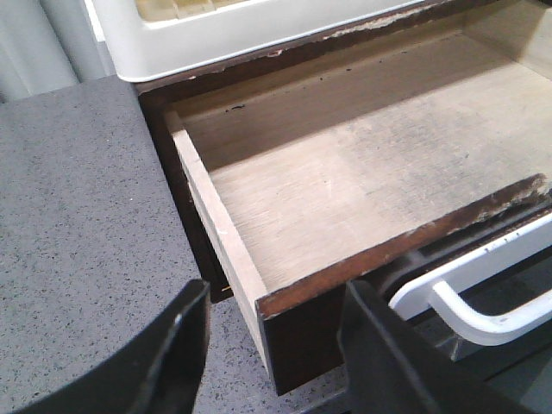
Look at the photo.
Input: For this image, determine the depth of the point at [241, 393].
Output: 324 millimetres
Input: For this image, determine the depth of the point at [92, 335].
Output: 369 millimetres
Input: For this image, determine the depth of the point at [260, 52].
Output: 258 millimetres
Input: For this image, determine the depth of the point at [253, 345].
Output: 349 millimetres
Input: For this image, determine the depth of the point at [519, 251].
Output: 207 millimetres
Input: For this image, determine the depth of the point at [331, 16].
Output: 269 millimetres
